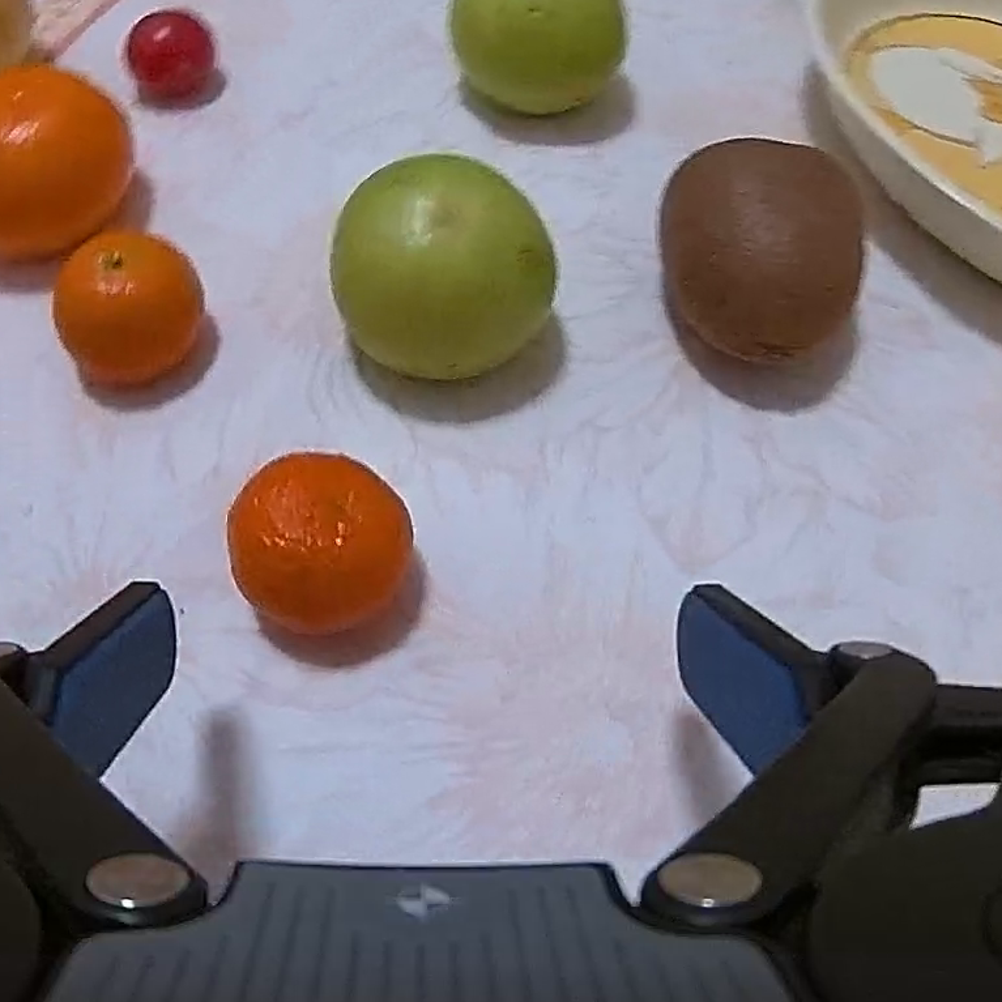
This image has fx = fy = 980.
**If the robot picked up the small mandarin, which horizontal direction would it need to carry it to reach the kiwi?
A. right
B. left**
A

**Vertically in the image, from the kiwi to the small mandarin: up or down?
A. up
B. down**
B

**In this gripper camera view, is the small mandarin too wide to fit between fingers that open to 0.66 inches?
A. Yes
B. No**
A

